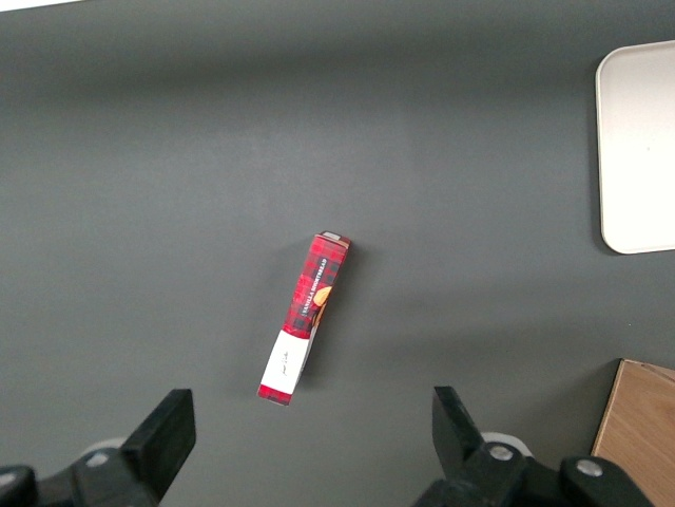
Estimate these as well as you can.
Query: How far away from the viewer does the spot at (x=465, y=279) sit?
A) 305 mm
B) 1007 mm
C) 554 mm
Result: C
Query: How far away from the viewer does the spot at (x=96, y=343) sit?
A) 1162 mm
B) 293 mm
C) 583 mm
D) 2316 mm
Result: C
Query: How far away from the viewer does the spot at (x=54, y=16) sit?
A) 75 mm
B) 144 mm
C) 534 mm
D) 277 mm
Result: C
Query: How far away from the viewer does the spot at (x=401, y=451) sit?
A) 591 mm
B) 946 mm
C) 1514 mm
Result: A
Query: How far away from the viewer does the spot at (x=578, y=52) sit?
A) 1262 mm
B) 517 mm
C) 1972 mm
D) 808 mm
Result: B
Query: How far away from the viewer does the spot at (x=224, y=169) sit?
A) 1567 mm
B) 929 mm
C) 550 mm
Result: C
